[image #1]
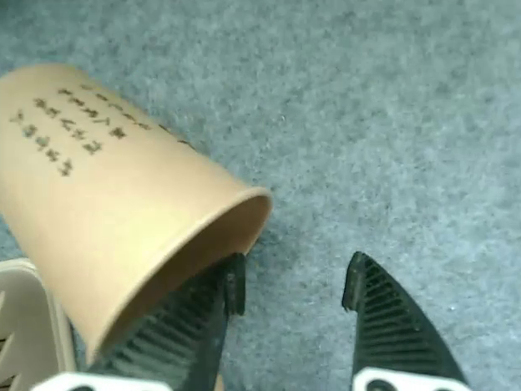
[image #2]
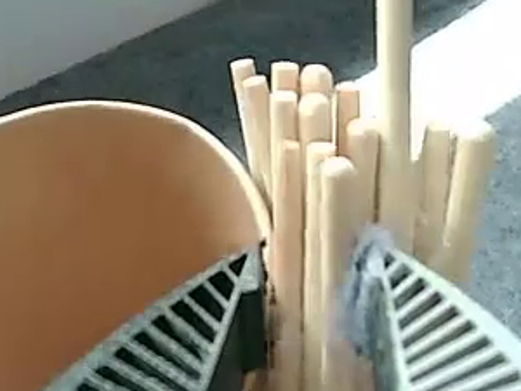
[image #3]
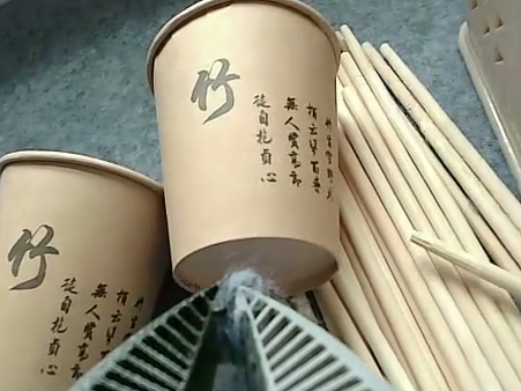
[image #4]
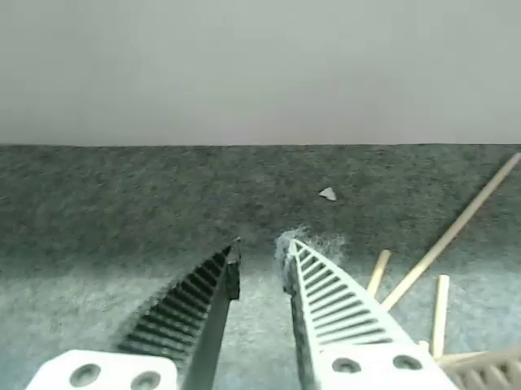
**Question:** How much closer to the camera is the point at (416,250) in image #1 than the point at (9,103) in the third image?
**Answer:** 17.7 centimetres

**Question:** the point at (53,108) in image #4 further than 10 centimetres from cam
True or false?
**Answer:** true

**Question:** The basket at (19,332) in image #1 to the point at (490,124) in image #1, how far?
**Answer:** 20.2 centimetres

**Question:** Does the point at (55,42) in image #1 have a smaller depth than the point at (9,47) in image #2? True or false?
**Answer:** true

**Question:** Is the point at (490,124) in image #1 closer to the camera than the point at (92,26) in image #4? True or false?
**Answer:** true

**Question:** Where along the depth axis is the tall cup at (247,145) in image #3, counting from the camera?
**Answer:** 15.5 centimetres

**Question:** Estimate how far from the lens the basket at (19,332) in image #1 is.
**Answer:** 14.7 centimetres

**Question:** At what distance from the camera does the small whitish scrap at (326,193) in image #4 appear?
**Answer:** 27.1 centimetres

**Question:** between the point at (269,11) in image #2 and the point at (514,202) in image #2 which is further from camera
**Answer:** the point at (269,11) in image #2

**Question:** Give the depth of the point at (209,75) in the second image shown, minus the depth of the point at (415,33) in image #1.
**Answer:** 28.6 centimetres

